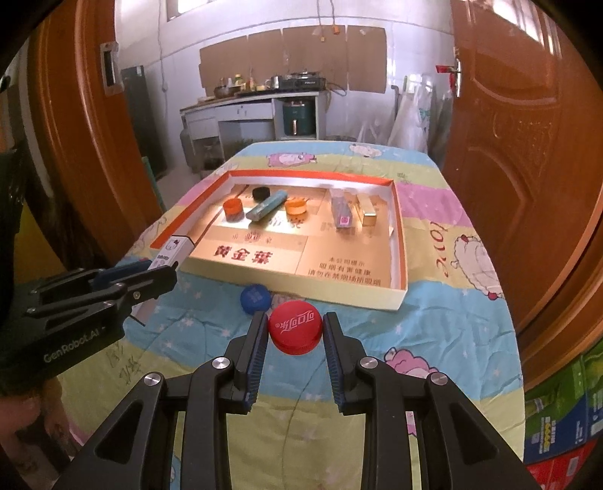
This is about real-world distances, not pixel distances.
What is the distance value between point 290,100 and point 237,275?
1.746m

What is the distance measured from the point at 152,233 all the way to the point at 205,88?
238.5 centimetres

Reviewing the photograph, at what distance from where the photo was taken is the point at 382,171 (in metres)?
0.446

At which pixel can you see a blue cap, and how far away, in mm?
(255, 299), 217 mm

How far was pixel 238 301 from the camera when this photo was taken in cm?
23.1

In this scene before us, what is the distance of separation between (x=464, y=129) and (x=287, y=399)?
1.031m

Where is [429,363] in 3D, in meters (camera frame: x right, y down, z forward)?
(0.115, 0.092, 0.164)

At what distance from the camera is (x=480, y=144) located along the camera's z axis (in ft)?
1.789

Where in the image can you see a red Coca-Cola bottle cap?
[295, 326]

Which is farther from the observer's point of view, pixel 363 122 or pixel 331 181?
pixel 363 122

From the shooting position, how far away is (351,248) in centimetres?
27.2

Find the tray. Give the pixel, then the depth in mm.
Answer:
[400,241], 239 mm

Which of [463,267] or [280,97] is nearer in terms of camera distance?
[463,267]

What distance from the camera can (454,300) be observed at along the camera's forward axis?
0.207 metres

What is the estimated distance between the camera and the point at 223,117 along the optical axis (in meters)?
1.556

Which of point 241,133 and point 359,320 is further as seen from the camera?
point 241,133

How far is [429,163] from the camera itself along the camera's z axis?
1.627ft

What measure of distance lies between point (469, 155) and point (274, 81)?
1775mm

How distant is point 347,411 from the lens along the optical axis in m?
0.066

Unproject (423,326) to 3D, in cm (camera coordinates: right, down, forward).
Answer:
(12.0, 6.5, 19.2)
